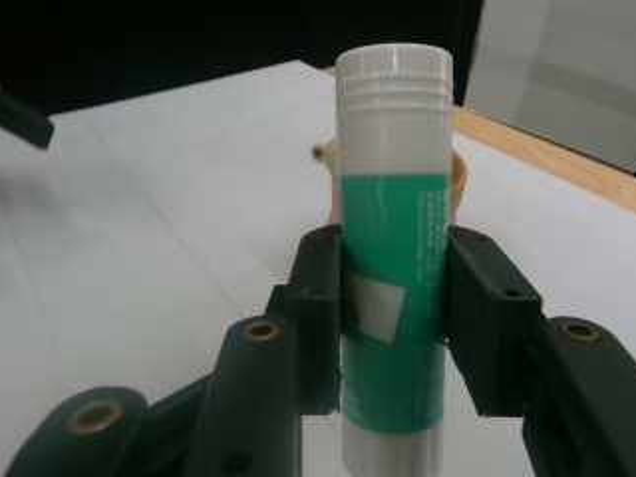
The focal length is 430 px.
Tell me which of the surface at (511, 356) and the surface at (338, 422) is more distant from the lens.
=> the surface at (338, 422)
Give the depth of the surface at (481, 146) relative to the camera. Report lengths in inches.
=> approximately 16.5 inches
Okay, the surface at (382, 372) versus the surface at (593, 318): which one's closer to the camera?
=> the surface at (382, 372)
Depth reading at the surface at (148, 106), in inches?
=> approximately 20.1 inches
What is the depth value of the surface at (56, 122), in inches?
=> approximately 19.0 inches
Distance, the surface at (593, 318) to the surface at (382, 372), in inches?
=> approximately 8.5 inches
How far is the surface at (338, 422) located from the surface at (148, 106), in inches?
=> approximately 17.2 inches
